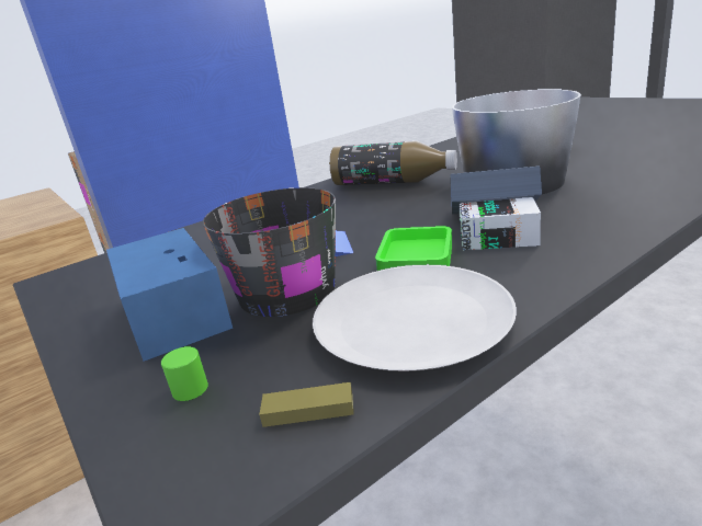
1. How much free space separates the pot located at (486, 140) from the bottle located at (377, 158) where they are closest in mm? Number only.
14
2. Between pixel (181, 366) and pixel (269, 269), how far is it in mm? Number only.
119
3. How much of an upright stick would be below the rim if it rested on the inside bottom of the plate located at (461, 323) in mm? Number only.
11
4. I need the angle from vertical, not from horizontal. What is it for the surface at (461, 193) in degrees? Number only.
30
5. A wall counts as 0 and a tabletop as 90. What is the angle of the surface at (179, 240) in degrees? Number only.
90
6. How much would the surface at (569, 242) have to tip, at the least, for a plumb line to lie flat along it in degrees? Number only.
90
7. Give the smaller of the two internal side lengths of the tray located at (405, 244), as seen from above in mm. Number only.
66
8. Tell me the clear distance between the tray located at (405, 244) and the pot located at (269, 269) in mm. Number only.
43
